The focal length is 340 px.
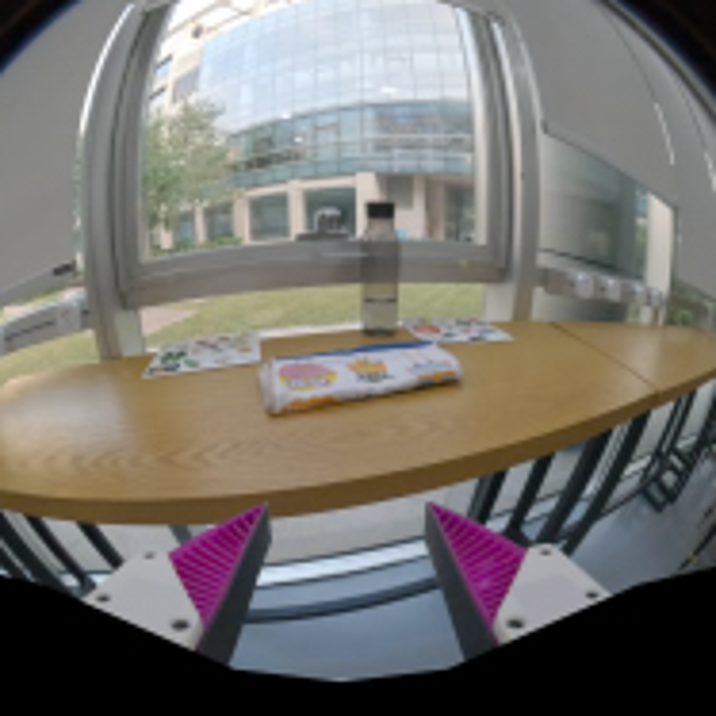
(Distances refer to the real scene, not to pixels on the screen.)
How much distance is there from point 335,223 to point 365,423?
0.48m

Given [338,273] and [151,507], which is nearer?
[151,507]

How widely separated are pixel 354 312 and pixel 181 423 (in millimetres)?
531

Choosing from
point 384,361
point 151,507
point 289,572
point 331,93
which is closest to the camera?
point 151,507

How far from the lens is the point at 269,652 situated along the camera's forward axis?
64.6cm

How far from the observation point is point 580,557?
892 millimetres

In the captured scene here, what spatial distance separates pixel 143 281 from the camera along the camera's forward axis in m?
0.57

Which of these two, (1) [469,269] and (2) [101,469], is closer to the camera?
(2) [101,469]

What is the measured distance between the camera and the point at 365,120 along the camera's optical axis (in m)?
0.62

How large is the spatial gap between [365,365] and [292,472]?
21.5 centimetres

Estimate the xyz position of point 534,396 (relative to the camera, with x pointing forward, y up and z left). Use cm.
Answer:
(43.3, -5.1, -25.4)

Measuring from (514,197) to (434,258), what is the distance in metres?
0.27

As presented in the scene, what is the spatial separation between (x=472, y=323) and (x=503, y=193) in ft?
1.13

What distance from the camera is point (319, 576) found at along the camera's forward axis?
0.96m

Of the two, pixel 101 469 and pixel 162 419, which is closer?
pixel 101 469

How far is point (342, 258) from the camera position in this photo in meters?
0.67

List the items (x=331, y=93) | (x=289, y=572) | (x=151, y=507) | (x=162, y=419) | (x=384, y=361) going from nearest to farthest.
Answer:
(x=151, y=507) → (x=162, y=419) → (x=384, y=361) → (x=331, y=93) → (x=289, y=572)

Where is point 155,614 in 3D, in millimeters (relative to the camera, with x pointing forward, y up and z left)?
(54, -66, 52)

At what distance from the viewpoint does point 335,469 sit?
12.13 inches

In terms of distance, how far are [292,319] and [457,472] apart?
57.2 cm

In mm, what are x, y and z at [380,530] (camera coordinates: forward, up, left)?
(1101, -621, -89)

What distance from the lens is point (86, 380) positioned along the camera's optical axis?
46.8cm

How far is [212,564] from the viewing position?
0.09 m
